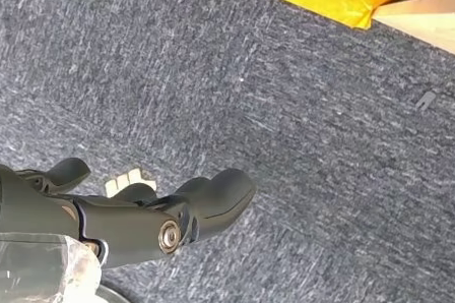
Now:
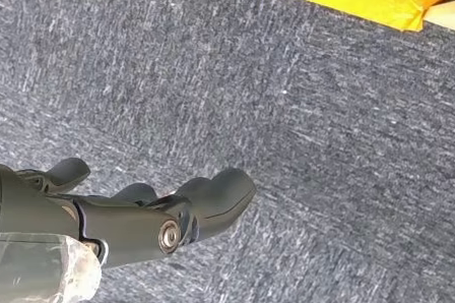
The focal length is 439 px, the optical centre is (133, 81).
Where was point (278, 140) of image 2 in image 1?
[233, 125]
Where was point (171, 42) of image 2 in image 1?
[136, 25]
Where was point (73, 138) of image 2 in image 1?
[38, 115]
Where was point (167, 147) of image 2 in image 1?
[128, 128]
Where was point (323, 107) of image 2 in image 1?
[276, 95]
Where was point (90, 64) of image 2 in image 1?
[58, 43]
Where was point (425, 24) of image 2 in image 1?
[372, 23]
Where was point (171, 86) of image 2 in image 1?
[135, 69]
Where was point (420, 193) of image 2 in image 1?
[358, 180]
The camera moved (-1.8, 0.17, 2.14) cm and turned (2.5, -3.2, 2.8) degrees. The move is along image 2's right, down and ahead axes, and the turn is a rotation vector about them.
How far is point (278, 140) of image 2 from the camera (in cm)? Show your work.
In image 1: (233, 125)
Lens distortion: small
Without the rotation = (233, 125) rotated by (-2.5, 3.2, -2.8) degrees = (262, 140)
Parallax in x = 262 - 278 = -16 px
Pixels from centre = 262 - 133 = 129 px
Depth = (focal length * move right - pixels from centre * move ahead) / parallax = (439 * (-1.8) - 129 * 2.14) / (-16) = (-790.2 - 276.06) / (-16) = -1066.26 / (-16) = 66.6 cm
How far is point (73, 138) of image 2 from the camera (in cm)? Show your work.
In image 1: (38, 115)
Lens distortion: small
Without the rotation = (38, 115) rotated by (-2.5, 3.2, -2.8) degrees = (65, 138)
Parallax in x = 65 - 73 = -8 px, too small to triangulate
Depth by eye: about 83.0 cm
